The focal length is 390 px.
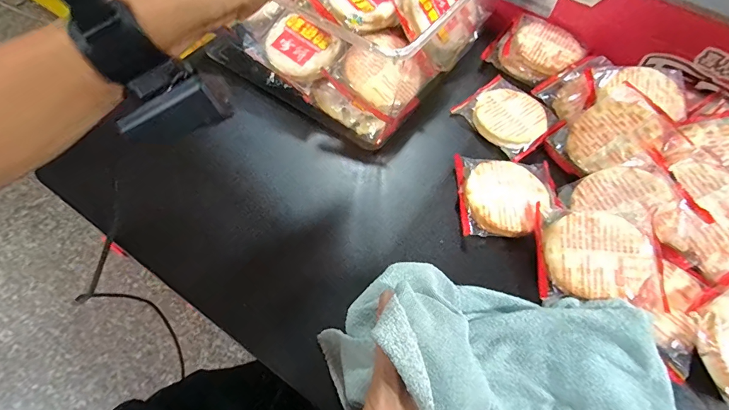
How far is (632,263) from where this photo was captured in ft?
1.061

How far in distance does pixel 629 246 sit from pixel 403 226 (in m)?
0.191

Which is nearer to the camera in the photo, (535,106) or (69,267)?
(535,106)

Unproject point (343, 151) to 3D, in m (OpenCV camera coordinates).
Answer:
(-0.023, -0.058, 0.421)

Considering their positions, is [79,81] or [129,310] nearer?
[79,81]

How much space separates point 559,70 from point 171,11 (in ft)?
1.344

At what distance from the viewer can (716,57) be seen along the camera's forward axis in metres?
0.422

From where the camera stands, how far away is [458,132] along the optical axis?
1.448 ft

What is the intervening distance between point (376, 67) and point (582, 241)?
9.71 inches

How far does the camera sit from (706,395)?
312 millimetres

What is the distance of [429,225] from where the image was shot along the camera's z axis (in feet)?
1.246

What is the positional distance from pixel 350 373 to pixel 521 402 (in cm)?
13.4

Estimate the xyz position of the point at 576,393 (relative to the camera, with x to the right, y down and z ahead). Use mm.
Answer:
(155, 137, 287)

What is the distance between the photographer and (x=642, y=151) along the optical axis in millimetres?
372

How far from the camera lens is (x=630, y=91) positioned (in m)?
0.398

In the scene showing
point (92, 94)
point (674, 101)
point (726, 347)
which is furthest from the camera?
point (674, 101)

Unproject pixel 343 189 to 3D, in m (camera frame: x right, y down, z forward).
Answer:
(-0.021, -0.016, 0.397)

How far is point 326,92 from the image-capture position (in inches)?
16.37

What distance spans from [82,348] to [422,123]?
1030mm

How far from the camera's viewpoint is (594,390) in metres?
0.280

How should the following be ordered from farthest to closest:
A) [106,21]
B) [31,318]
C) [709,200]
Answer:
1. [31,318]
2. [709,200]
3. [106,21]

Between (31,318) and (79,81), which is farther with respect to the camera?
(31,318)

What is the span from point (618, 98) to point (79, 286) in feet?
4.115
